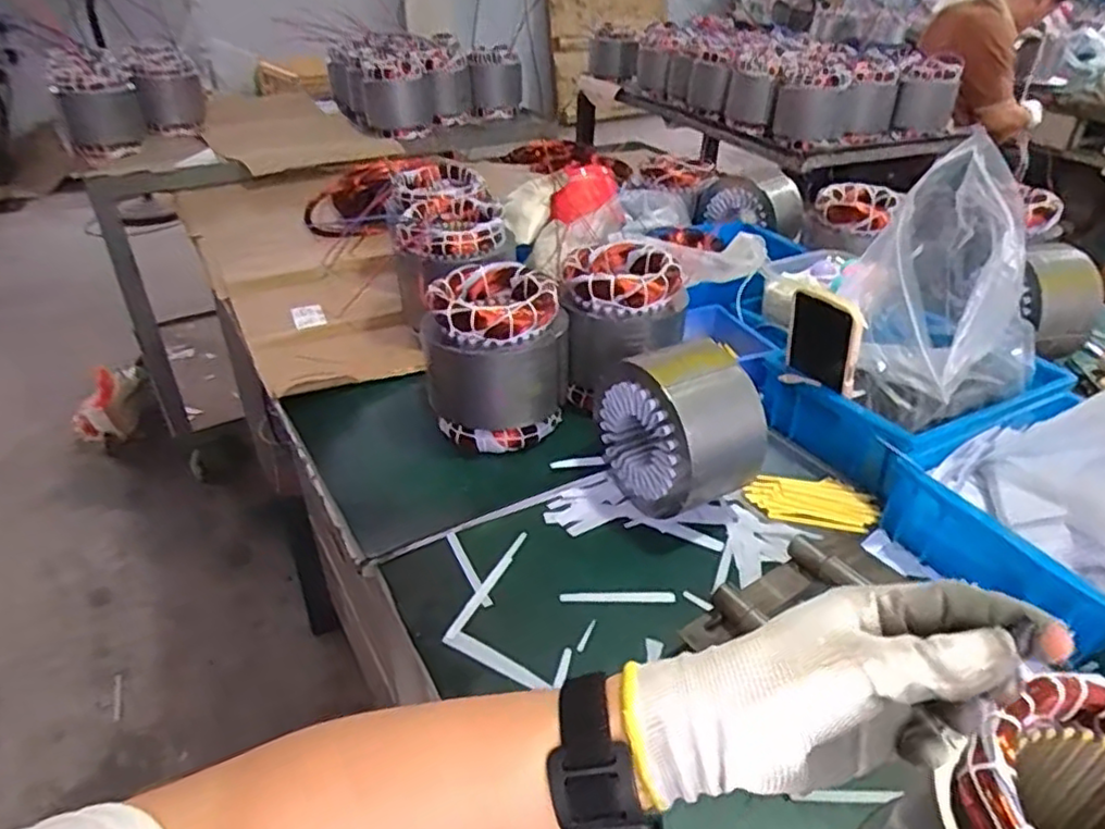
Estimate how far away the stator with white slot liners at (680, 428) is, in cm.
66.7
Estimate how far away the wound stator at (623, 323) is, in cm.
81.1
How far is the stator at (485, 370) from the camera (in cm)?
75.0
